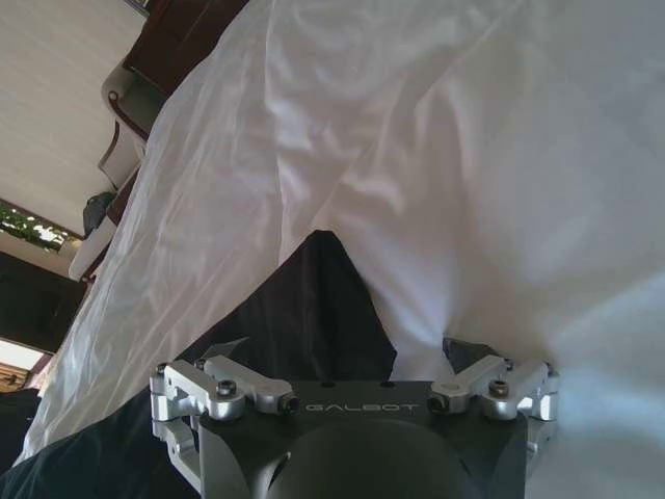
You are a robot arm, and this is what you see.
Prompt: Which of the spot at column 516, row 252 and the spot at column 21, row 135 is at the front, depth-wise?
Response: The spot at column 516, row 252

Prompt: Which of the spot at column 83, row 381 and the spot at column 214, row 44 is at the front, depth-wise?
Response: The spot at column 83, row 381

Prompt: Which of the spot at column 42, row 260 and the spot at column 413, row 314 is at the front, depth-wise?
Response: The spot at column 413, row 314

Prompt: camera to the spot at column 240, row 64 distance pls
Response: 81.6 centimetres

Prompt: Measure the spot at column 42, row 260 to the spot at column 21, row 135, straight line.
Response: 169.8 centimetres

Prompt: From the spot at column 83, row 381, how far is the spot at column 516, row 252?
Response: 60.7 centimetres

